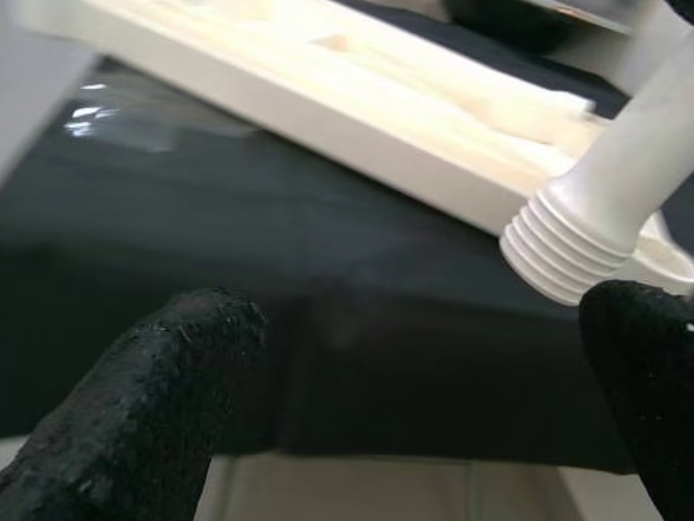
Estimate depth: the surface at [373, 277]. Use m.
The camera is 0.317 m from the surface at [373, 277].
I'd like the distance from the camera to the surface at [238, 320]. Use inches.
Maybe 3.8 in.
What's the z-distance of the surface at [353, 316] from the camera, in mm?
It's roughly 314 mm from the lens.
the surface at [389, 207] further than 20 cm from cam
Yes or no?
Yes.
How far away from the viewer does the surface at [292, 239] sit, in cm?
Roughly 32.5 cm.
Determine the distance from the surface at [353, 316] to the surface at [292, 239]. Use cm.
5.7 cm
